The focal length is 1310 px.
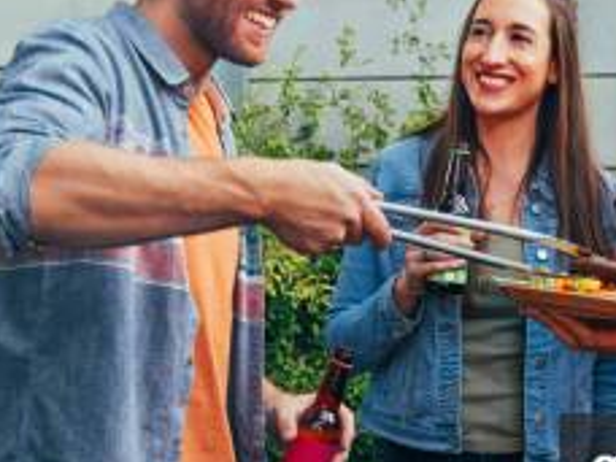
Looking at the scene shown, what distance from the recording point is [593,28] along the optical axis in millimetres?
5134

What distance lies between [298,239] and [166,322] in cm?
30

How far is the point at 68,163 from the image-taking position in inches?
71.2

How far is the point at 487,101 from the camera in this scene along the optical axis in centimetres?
302

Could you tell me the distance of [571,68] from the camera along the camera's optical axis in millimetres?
3056

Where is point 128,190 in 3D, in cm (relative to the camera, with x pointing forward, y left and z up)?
(180, 24, 5)

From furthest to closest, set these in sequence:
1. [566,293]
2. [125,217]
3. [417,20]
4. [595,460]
[417,20], [595,460], [566,293], [125,217]

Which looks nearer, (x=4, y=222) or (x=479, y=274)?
(x=4, y=222)

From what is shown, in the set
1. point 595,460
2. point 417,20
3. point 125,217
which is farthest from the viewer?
point 417,20

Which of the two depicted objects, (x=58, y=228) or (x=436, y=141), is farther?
(x=436, y=141)

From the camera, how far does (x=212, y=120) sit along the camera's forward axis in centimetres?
245

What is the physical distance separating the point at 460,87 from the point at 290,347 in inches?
66.7

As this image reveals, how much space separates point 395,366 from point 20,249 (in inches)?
48.1

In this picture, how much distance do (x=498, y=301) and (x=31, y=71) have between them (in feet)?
4.32

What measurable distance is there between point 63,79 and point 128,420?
0.52 m

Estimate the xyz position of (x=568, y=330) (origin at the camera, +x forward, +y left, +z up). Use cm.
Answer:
(227, -46, -18)

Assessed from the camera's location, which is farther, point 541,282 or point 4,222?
point 541,282

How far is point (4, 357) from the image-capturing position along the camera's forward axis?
201 cm

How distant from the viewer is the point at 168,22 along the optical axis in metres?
2.26

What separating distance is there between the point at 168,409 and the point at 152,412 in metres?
0.03

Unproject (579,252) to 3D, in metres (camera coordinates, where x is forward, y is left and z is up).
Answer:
(2.37, -0.50, -0.04)

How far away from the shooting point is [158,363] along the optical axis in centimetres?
205

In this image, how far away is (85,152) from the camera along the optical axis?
1.82 metres
